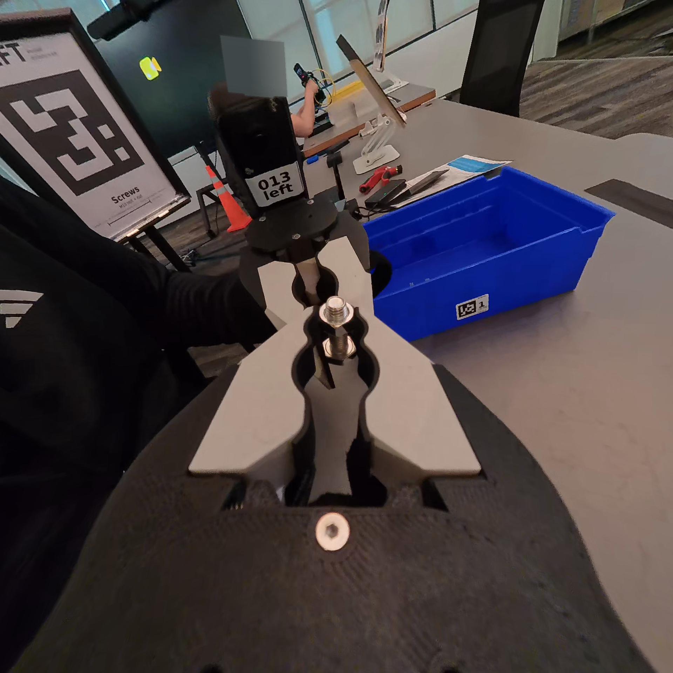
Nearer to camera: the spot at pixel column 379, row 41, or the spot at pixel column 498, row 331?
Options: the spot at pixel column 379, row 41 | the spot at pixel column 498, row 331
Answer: the spot at pixel column 498, row 331
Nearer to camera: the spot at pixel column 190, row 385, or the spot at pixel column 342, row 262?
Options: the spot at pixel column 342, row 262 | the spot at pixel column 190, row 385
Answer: the spot at pixel column 342, row 262
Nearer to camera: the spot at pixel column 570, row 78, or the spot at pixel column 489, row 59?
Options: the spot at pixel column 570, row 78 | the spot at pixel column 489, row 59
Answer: the spot at pixel column 489, row 59
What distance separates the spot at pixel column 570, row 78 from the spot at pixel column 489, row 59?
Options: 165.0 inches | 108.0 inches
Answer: 108.0 inches
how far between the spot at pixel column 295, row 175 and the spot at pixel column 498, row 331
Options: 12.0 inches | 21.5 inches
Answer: 12.0 inches
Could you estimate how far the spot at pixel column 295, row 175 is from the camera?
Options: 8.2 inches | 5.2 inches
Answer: 8.2 inches
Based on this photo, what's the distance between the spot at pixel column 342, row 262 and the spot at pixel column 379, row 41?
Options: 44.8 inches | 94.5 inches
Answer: 94.5 inches
